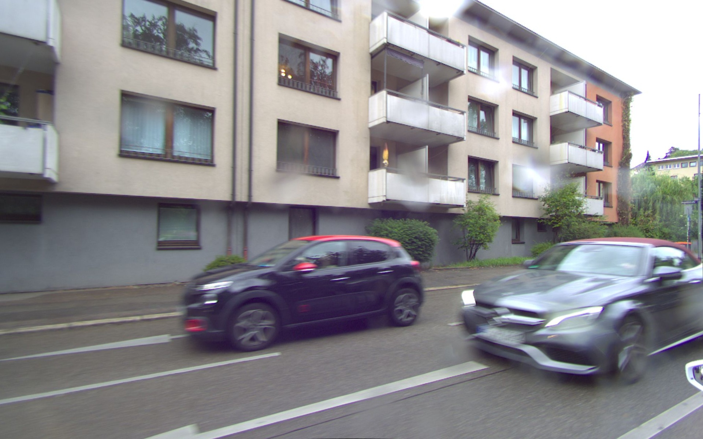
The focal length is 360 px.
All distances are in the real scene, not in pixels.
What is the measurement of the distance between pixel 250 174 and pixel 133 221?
3420 millimetres

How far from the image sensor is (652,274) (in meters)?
4.49

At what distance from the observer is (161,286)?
964cm

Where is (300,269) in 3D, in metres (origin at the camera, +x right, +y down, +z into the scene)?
(-0.78, 0.67, 5.24)

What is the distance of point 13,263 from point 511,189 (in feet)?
64.9

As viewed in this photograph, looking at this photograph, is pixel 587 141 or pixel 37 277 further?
pixel 587 141

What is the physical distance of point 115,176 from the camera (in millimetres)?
9271

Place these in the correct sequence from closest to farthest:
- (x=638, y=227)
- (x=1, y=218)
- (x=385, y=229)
1. (x=1, y=218)
2. (x=385, y=229)
3. (x=638, y=227)

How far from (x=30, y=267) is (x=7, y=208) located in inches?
59.5

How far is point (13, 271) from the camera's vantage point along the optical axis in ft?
27.8

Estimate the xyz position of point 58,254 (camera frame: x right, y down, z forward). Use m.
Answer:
(-7.32, 0.77, 8.92)

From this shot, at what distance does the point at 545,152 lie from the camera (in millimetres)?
20810

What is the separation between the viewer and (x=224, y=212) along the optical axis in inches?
439

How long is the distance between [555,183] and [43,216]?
24.6 m

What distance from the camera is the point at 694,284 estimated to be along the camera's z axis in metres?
4.59

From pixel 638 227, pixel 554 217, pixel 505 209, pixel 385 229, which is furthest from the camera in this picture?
pixel 638 227

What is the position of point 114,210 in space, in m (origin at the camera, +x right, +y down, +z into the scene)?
(-6.35, -0.30, 9.56)

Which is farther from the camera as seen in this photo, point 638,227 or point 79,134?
point 638,227

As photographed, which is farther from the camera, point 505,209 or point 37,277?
point 505,209

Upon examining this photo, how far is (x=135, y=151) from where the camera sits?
31.8ft

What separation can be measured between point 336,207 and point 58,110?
27.1ft

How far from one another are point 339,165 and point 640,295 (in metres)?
10.2

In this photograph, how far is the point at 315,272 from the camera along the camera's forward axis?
205 inches
